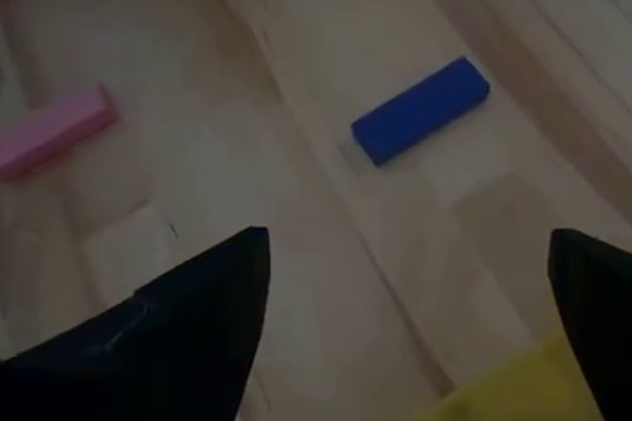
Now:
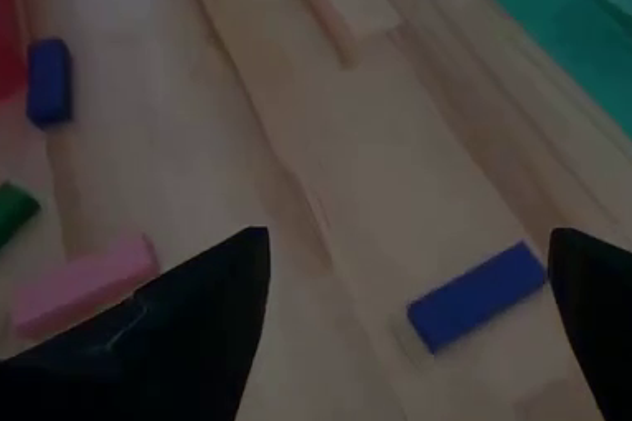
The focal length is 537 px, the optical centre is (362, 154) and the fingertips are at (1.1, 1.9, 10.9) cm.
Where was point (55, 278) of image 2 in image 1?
[19, 128]
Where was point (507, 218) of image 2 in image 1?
[451, 38]
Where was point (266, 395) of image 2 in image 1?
[221, 212]
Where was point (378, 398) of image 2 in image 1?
[328, 208]
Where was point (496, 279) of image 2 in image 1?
[438, 93]
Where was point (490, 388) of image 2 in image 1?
[431, 193]
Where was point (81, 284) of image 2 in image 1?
[43, 130]
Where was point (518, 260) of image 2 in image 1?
[460, 74]
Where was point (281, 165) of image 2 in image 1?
[230, 10]
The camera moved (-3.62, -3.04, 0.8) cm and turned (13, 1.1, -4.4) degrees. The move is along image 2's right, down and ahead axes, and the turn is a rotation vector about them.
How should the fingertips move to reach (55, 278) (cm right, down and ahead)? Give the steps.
Match in image 1: (19, 128)
Lens distortion: small
Without the rotation = (19, 128) rotated by (-13, -1.1, 4.4) degrees = (-1, 224)
Disparity in x = -1 − 55 = -56 px
Pixels from centre = -1 − 362 = -363 px
Depth = (focal length × move right − pixels from centre × move ahead) ÷ disparity = (537 × (-3.62) − (-363) × 0.8) ÷ (-56) = (-1943.94 − (-290.4)) ÷ (-56) = -1653.54 ÷ (-56) = 29.5 cm
Right of the camera ≈ -17.1 cm
Down from the camera ≈ 6.9 cm
Offset = (right, down, depth) − fingertips = (-17.1, 6.9, 29.5) − (1.1, 1.9, 10.9) = (-18.2, 5.0, 18.6) cm
Between the fingers? no
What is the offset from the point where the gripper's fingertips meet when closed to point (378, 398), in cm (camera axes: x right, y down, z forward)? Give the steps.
Match in image 1: (328, 208)
Lens distortion: small
Without the rotation = (328, 208) rotated by (-13, -1.1, 4.4) degrees = (307, 333)
Disparity in x = 307 − 378 = -71 px
Pixels from centre = 307 − 362 = -55 px
Depth = (focal length × move right − pixels from centre × move ahead) ÷ disparity = (537 × (-3.62) − (-55) × 0.8) ÷ (-71) = (-1943.94 − (-44)) ÷ (-71) = -1899.94 ÷ (-71) = 26.8 cm
Right of the camera = (x − centre x) × depth ÷ focal length = (378 − 362) × 26.8 ÷ 537 = 0.8 cm
Down from the camera = (y − centre y) × depth ÷ focal length = (398 − 154) × 26.8 ÷ 537 = 12.2 cm
Offset = (right, down, depth) − fingertips = (0.8, 12.2, 26.8) − (1.1, 1.9, 10.9) = (-0.3, 10.3, 15.9) cm
Between the fingers? no
